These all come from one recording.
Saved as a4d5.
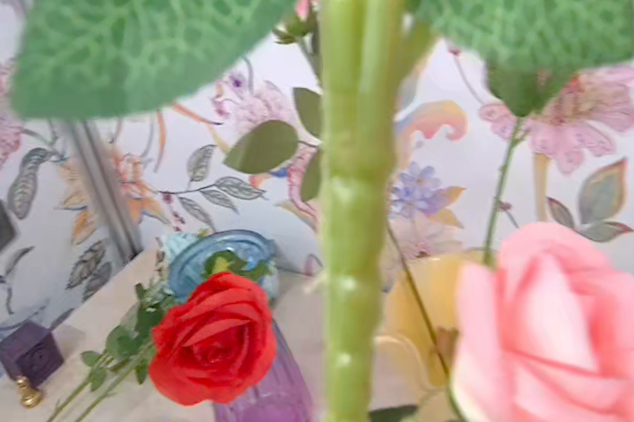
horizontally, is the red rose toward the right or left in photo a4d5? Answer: left
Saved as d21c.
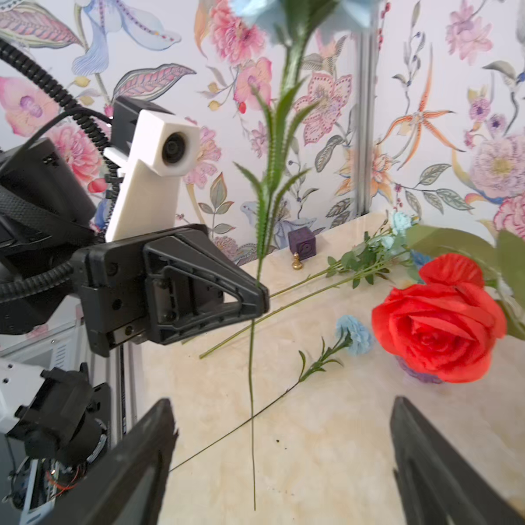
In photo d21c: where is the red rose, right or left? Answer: right
